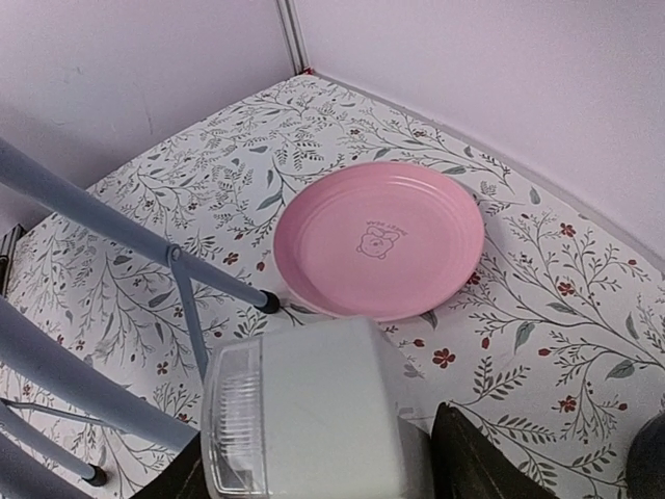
**Report the depth value at the surface at (539,270).
Options: 7.2 cm | 28.8 cm | 57.6 cm | 14.4 cm**
28.8 cm

**What distance is there between the surface at (345,176) and the surface at (314,108)?
Options: 109.4 cm | 51.4 cm | 11.4 cm | 24.2 cm**
24.2 cm

**what is distance of the surface at (534,61) to the camera
Options: 66.0 cm | 30.7 cm | 142.1 cm | 305.8 cm**
30.7 cm

**Roughly how far is the surface at (544,237) from the surface at (241,427) in the actual scene?
Options: 64.4 cm | 34.0 cm | 121.9 cm**
34.0 cm

**Could you estimate how far the surface at (356,356) is from the camera?
Options: 4.1 cm | 2.5 cm | 11.5 cm | 6.9 cm**
6.9 cm

**The surface at (314,108) and the surface at (241,427): which of them is farther from the lens?
Options: the surface at (241,427) | the surface at (314,108)**
the surface at (314,108)

**Estimate how far from the lens the surface at (345,176) is.
Options: 38.9 cm | 23.8 cm**
38.9 cm

**distance camera the surface at (544,237)
Options: 15.3 cm | 128.2 cm | 31.1 cm | 63.1 cm**
31.1 cm

